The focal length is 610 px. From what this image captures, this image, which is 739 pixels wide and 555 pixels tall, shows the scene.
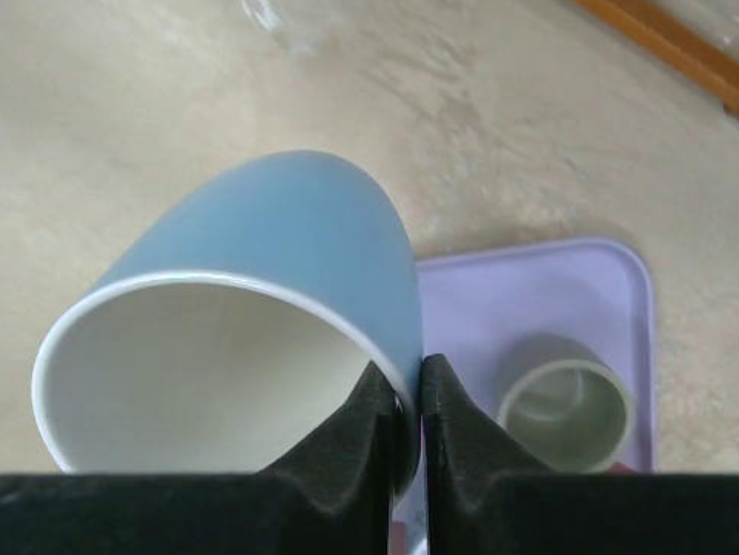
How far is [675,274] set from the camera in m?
0.32

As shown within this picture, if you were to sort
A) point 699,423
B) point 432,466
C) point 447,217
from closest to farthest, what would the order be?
1. point 432,466
2. point 447,217
3. point 699,423

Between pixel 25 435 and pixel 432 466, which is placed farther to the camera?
pixel 25 435

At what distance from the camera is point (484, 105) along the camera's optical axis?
297 millimetres

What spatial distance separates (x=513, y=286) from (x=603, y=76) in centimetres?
11.3

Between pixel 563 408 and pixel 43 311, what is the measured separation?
0.938 ft

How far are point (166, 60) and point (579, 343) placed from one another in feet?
0.83

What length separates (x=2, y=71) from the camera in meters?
0.30

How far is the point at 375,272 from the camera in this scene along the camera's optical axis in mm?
135

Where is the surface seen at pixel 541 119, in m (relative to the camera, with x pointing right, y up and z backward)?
(0.086, 0.079, -0.297)

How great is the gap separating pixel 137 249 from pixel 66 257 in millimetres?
225

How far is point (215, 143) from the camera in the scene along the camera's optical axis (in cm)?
30.7

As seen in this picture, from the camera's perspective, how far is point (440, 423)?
96 millimetres

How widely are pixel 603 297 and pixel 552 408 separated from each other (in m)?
0.07

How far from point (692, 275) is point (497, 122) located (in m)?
0.14

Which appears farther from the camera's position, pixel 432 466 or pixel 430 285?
pixel 430 285

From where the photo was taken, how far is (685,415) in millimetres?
337

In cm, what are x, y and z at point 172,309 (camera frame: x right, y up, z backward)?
(-5.2, -0.9, -16.5)

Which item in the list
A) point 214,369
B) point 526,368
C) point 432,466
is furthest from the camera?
point 526,368

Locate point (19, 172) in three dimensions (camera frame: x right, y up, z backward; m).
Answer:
(-0.174, 0.052, -0.314)

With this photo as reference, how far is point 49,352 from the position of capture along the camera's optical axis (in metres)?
0.12

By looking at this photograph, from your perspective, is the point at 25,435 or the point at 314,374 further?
the point at 25,435

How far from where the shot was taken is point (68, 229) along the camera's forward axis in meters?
0.32
